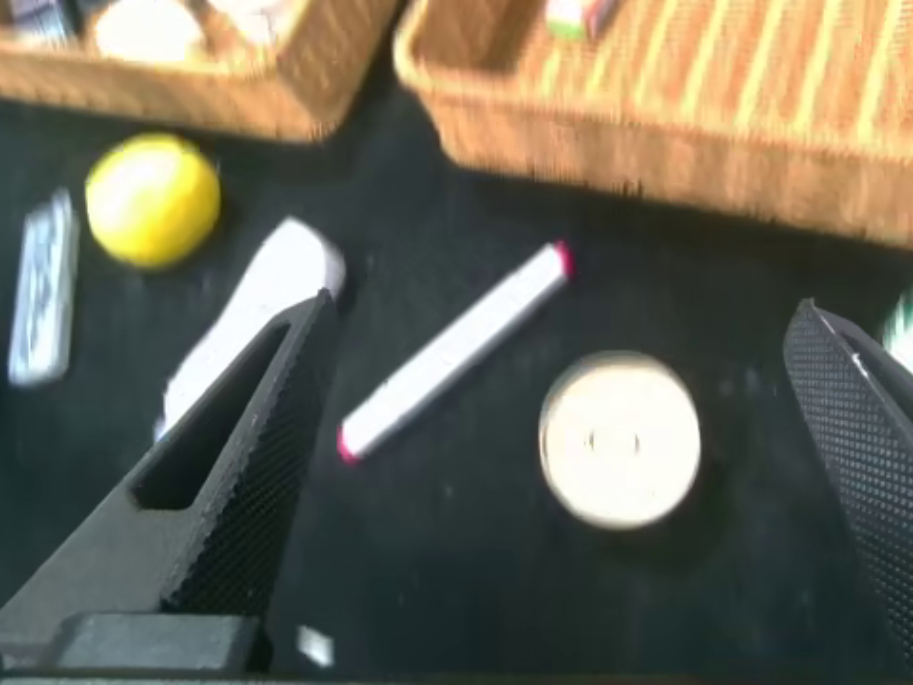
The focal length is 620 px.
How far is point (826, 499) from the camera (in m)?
0.26
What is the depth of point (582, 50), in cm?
36.8
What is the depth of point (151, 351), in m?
0.39
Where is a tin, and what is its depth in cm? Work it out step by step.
Pixel: (619, 438)
Edges: (539, 441), (700, 441)
Size in pixels = 700 − 539 = 161 px
Physical size ≈ 6.7 cm
Distance from the camera = focal length × physical size ÷ size in pixels = 620 × 6.7 ÷ 161 = 25.8 cm
